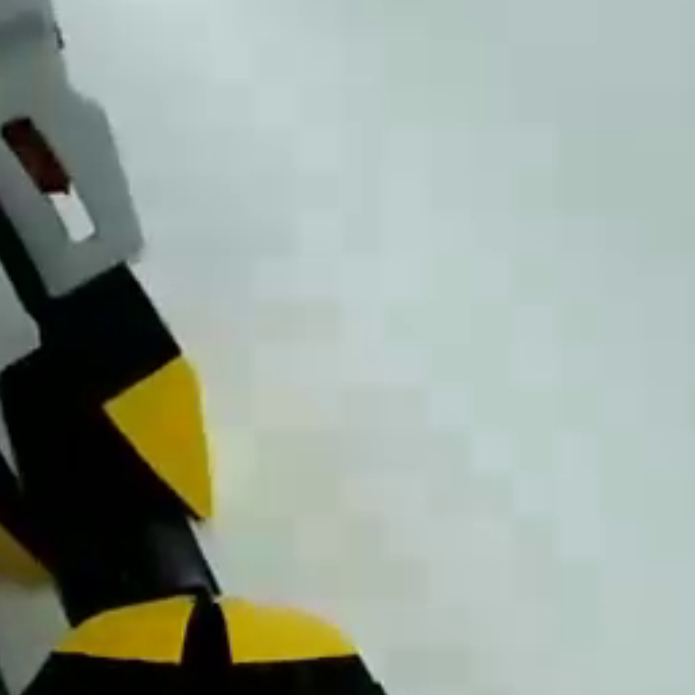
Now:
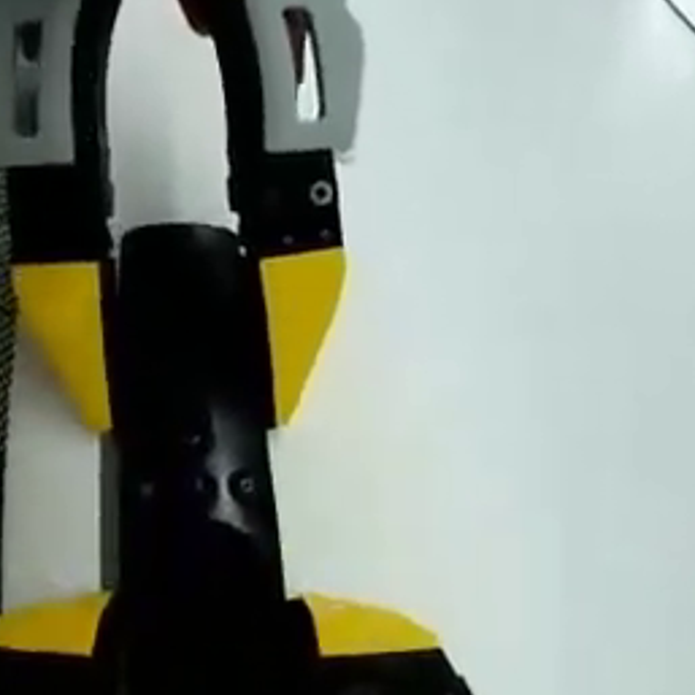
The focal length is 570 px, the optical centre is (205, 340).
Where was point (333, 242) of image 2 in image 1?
[169, 353]
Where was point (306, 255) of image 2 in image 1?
[145, 381]
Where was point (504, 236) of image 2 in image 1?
[392, 194]
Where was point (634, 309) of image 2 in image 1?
[563, 214]
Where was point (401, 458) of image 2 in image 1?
[348, 503]
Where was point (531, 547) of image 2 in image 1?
[517, 542]
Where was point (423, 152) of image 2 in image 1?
[277, 132]
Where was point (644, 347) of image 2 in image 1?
[587, 255]
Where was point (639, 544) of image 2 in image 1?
[640, 486]
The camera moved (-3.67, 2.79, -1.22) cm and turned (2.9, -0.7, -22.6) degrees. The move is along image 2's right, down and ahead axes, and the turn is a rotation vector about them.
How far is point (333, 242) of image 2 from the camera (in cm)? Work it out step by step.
In image 1: (169, 353)
Lens distortion: small
Without the rotation = (169, 353) rotated by (-2.9, 0.7, 22.6) degrees = (168, 368)
Disparity in x = 168 − 333 = -165 px
Pixels from centre = 168 − 205 = -37 px
Depth = (focal length × move right − pixels from centre × move ahead) / disparity = (570 × (-3.67) − (-37) × (-1.22)) / (-165) = (-2091.9 − 45.14) / (-165) = -2137.04 / (-165) = 13.0 cm
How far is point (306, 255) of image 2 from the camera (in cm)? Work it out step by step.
In image 1: (145, 381)
Lens distortion: small
Without the rotation = (145, 381) rotated by (-2.9, 0.7, 22.6) degrees = (135, 384)
Disparity in x = 135 − 306 = -171 px
Pixels from centre = 135 − 205 = -70 px
Depth = (focal length × move right − pixels from centre × move ahead) / disparity = (570 × (-3.67) − (-70) × (-1.22)) / (-171) = (-2091.9 − 85.4) / (-171) = -2177.3 / (-171) = 12.7 cm
